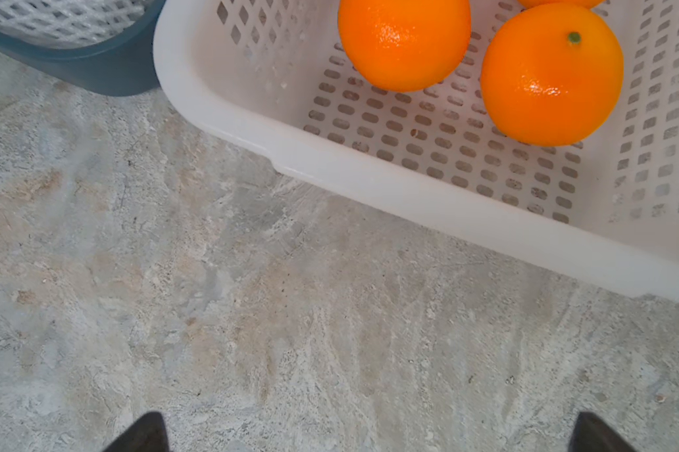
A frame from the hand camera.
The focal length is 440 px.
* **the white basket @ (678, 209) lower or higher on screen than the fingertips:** higher
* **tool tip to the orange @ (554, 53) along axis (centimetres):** 17.3
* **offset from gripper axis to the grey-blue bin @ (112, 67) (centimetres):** 13.4 to the left, 3.3 up
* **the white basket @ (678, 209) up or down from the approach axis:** down
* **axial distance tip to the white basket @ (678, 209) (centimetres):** 12.8
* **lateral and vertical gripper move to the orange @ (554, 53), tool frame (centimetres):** 9.9 to the right, 3.9 up
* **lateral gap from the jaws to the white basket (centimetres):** 15.4 to the right
